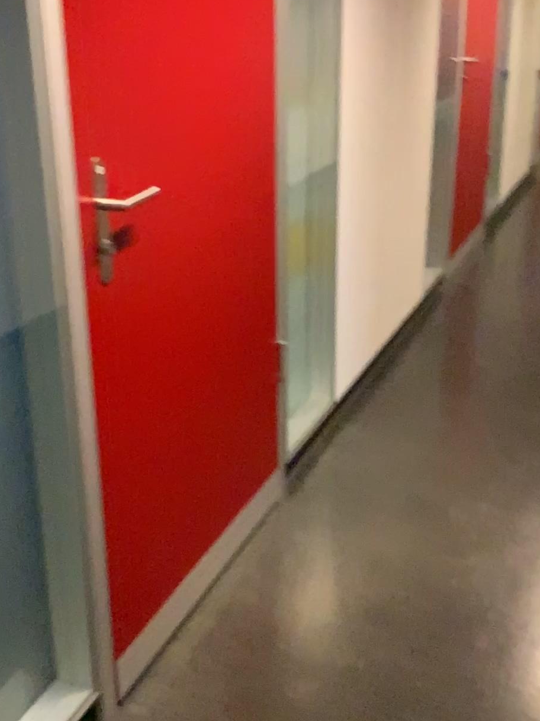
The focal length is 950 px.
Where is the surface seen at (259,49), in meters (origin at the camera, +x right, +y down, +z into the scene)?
(-0.03, -0.76, 2.30)

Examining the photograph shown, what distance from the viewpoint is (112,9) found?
1.65 m

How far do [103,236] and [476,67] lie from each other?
371 centimetres

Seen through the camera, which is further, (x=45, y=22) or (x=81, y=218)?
(x=81, y=218)

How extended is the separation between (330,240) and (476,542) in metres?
1.01

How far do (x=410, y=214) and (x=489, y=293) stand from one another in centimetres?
84

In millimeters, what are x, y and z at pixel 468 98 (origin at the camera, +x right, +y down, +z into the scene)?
(1012, -1344, 4912)

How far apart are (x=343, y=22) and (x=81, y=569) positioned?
72.2 inches

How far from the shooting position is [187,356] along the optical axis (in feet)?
7.01

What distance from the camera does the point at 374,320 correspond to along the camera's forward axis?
12.1 feet

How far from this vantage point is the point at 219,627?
225cm

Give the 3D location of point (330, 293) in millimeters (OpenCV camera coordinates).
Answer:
(192, -214, 3060)

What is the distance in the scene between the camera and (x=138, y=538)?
6.69 ft

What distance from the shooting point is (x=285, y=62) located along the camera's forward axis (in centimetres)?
279

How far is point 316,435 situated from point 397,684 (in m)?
1.16

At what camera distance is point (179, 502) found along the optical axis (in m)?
2.21

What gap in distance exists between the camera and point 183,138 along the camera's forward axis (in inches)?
77.7

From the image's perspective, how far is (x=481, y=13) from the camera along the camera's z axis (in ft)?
15.8

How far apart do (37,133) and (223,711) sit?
122cm
